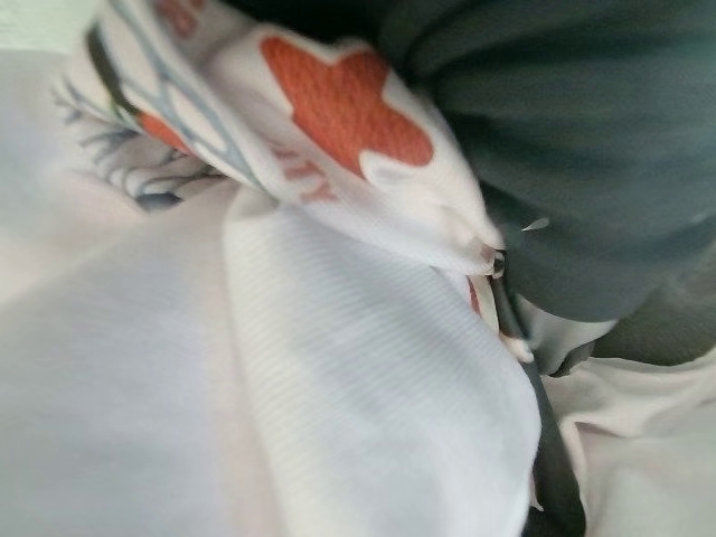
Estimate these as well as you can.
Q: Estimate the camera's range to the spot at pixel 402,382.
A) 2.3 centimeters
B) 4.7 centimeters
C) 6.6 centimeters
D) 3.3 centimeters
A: C
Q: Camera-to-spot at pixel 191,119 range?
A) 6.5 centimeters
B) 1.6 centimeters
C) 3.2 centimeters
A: A
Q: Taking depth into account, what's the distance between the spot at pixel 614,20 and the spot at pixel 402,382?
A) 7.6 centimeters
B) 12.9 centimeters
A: A
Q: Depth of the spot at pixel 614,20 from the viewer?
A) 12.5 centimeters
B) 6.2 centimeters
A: B
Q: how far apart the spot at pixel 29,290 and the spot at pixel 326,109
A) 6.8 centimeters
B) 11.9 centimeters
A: A
